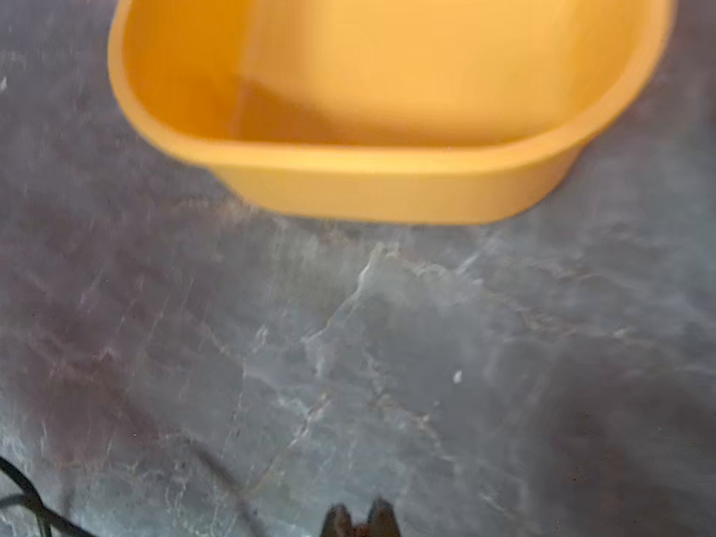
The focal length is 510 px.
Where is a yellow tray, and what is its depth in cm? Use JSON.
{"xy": [391, 25], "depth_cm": 22.4}
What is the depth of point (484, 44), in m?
0.211
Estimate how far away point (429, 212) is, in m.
0.169
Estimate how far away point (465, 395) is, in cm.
17.0
